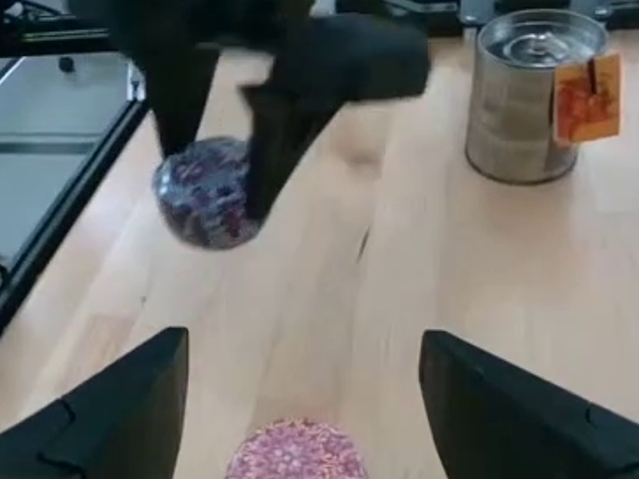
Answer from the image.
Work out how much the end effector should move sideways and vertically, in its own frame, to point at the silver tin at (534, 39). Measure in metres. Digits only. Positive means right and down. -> [0.16, -0.06]
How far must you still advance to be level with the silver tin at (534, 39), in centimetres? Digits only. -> 28
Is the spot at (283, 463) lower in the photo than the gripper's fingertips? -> yes
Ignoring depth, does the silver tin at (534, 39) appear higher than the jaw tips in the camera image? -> yes
